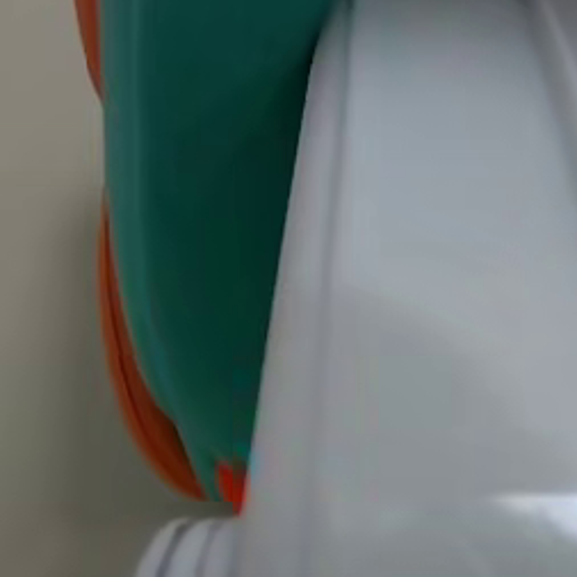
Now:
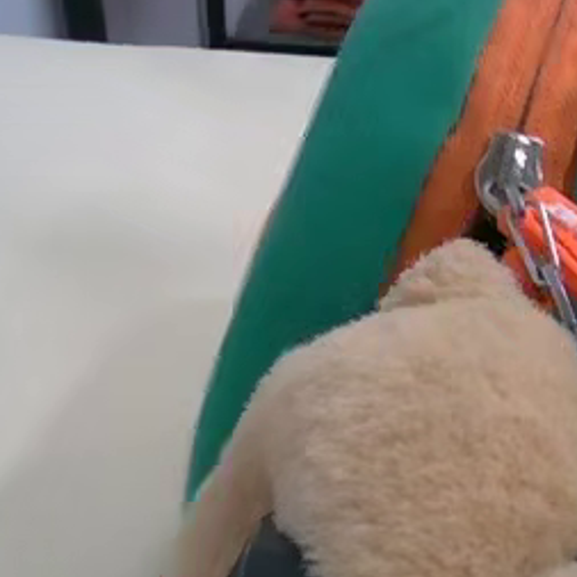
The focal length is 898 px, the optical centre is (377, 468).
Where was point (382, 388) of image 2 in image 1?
moved
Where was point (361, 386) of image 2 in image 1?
moved
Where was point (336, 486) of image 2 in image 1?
moved
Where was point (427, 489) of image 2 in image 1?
moved
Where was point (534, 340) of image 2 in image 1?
moved
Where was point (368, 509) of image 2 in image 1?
moved
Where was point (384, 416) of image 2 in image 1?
moved
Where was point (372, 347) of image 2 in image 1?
moved
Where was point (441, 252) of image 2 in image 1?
moved
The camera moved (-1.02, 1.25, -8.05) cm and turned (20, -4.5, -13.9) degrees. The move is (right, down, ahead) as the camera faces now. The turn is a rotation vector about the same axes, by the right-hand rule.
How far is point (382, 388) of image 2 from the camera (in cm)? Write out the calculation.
In image 1: it moved, so can't triangulate
Depth ≈ 7.3 cm
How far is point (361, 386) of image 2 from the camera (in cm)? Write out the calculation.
In image 1: it moved, so can't triangulate
Depth ≈ 7.3 cm
